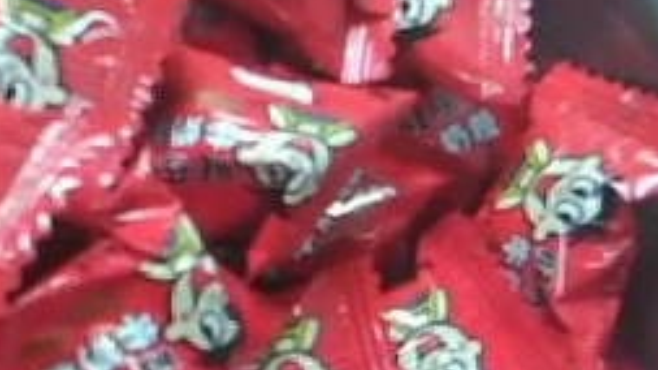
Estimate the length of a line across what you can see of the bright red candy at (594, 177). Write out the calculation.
True size: about 3.0 cm
Edges: (523, 295), (646, 92)
Apparent size = sqrt((646 - 523)^2 + (295 - 92)^2) = 237 px
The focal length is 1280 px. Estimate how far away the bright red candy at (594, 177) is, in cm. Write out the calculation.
Distance = focal length * true size / apparent size = 1280 * 3.0 / 237 = 16.2 cm
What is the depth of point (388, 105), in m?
0.150
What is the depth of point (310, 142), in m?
0.144
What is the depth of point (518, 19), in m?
0.163
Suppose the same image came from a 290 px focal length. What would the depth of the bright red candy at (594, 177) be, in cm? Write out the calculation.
Distance = focal length * true size / apparent size = 290 * 3.0 / 237 = 3.7 cm
